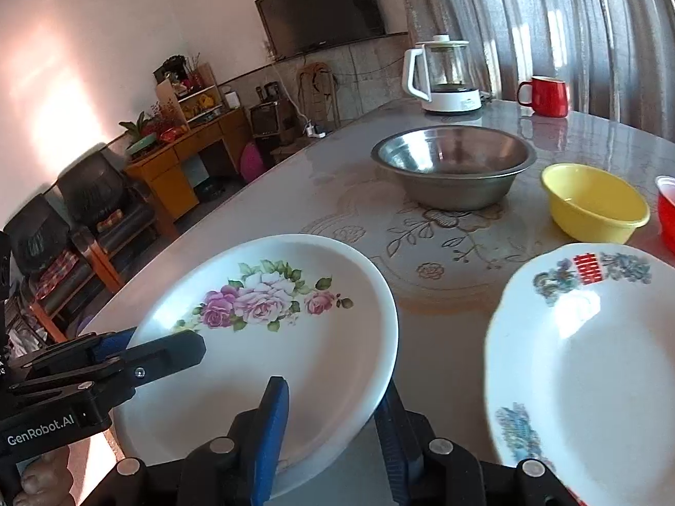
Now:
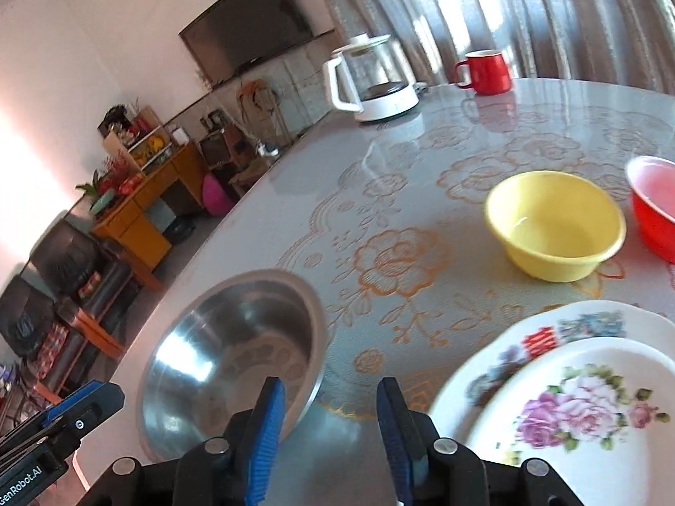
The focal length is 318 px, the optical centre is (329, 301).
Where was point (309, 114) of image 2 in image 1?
[364, 105]
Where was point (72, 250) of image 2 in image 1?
[101, 183]
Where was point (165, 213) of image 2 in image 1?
[199, 170]
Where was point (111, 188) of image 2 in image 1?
[153, 133]
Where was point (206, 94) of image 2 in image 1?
[268, 64]
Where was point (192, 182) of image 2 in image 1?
[233, 146]
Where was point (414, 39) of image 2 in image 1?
[480, 59]
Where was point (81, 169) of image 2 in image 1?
[128, 108]
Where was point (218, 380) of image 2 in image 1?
hidden
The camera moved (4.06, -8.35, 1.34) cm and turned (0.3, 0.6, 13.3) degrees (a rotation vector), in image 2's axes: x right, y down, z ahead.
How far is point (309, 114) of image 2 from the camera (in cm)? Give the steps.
Match in image 1: (364, 105)
Lens distortion: too large to triangulate
Depth ≈ 194.1 cm
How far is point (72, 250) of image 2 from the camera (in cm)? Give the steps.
Match in image 1: (101, 183)
Lens distortion: too large to triangulate
Depth ≈ 198.3 cm
